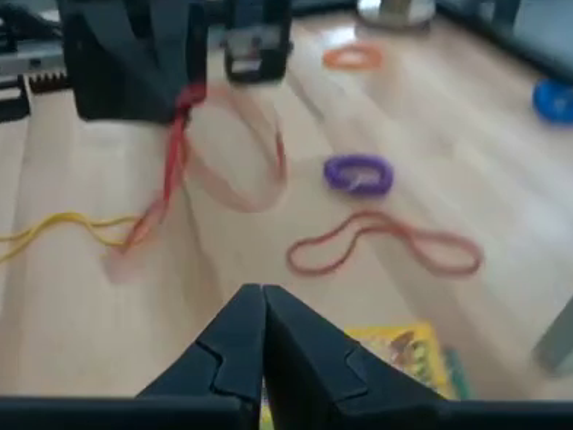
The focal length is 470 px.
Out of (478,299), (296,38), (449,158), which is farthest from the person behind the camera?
(296,38)

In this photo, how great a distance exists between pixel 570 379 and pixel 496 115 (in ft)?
0.90

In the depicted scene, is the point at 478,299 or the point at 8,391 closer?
the point at 8,391

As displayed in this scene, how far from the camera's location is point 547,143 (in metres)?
0.43

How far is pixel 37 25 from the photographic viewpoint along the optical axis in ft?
0.74

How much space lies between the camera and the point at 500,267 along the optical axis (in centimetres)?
32.6

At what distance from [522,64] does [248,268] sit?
1.345ft

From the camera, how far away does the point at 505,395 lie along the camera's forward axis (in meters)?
0.26

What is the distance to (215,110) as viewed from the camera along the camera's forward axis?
18.66 inches

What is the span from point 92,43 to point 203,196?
17.6 centimetres

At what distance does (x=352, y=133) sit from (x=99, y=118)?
262mm

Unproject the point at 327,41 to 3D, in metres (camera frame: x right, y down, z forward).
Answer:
(0.049, -0.216, 0.599)

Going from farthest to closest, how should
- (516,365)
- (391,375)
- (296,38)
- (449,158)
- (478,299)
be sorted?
1. (296,38)
2. (449,158)
3. (478,299)
4. (516,365)
5. (391,375)

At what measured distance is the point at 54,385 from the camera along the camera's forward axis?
247mm

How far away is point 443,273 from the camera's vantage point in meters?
0.32

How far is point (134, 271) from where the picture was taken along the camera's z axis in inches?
12.25

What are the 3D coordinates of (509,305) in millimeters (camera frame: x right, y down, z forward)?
(134, 55, 304)

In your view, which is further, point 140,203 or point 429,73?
point 429,73

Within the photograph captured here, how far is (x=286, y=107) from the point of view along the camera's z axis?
1.566 feet

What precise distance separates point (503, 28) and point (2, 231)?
1.877 ft

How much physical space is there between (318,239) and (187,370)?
278 mm

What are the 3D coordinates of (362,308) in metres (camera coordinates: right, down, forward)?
(0.045, 0.057, 0.297)

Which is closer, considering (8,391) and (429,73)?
(8,391)
